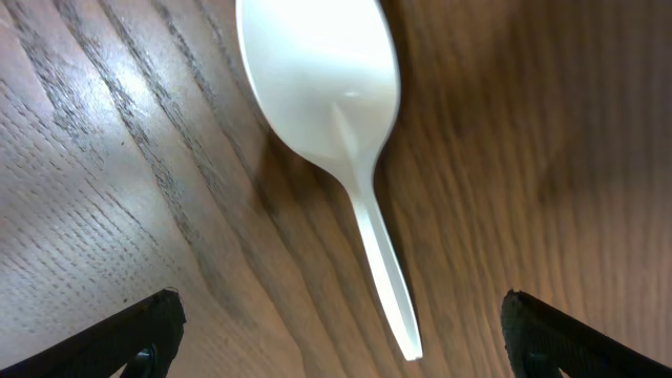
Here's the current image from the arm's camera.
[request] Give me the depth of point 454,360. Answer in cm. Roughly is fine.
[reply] 17 cm
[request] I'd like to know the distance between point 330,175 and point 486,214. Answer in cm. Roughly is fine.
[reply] 6 cm
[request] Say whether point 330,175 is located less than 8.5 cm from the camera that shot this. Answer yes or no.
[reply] no
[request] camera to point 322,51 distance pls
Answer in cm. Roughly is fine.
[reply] 9 cm
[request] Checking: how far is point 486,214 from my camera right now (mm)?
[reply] 126 mm
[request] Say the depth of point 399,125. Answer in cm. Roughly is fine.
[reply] 11 cm
